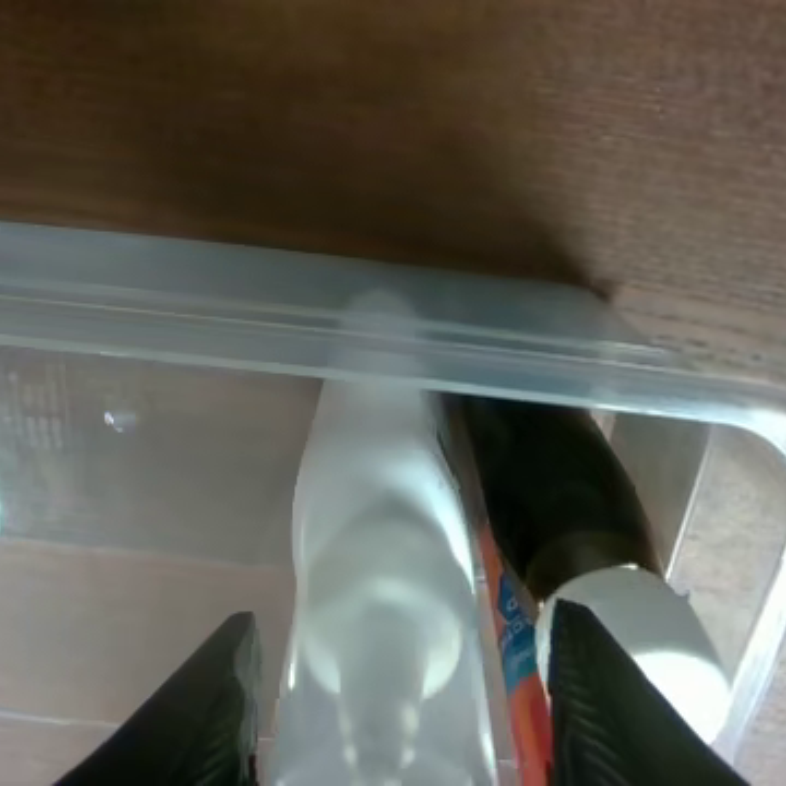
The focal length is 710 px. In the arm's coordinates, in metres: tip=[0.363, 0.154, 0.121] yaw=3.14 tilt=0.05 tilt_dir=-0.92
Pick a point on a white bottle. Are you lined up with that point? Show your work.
White bottle: at (378, 573)
Spot straight below the gripper: (379, 589)
Gap right in the picture ≈ -0.001 m
Gap up in the picture ≈ 0.000 m
Picture right, in the arm's axes = (cos(yaw), sin(yaw)) = (cos(3.14), sin(3.14)) = (-1.000, 0.002)
Picture up, in the arm's axes = (-sin(yaw), cos(yaw)) = (-0.002, -1.000)
Move = gap right · picture right + gap up · picture up = -0.001 · (-1.000, 0.002) + 0.000 · (-0.002, -1.000) = (0.001, 0.000) m
Goal = tip + move = (0.363, 0.154) + (0.001, 0.000) = (0.364, 0.154) m
Length of the move = √(0.001² + 0.000²) = 0.001 m
Lined up (within 0.02 m)? 0.001 < 0.02, so yes
